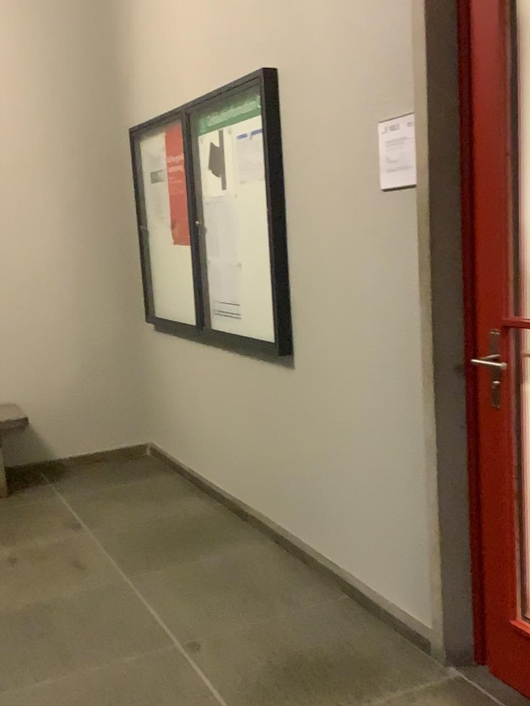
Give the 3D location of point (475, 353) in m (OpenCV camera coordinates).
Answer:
(0.60, 0.00, 2.50)

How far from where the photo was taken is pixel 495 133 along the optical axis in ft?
7.73

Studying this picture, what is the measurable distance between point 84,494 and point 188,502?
643 mm

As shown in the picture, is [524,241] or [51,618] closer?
[524,241]

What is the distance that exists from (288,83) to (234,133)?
62 centimetres

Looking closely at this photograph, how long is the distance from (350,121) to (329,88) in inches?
7.3

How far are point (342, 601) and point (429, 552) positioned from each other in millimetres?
638

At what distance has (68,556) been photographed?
3.96m

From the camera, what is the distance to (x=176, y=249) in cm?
483

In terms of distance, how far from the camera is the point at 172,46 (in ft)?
15.1

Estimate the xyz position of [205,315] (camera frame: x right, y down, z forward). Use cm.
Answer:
(-30, -19, 451)

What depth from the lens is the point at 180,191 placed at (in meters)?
4.69

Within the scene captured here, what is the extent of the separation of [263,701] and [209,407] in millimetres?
2176

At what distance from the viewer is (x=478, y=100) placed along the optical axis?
242cm

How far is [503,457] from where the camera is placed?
2.44 meters

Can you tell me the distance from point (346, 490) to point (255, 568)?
2.11 ft

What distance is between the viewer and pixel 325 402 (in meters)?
3.38

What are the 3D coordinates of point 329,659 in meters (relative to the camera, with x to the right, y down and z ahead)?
(0.21, 1.00, 2.83)

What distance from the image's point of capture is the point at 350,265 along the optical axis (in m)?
3.10
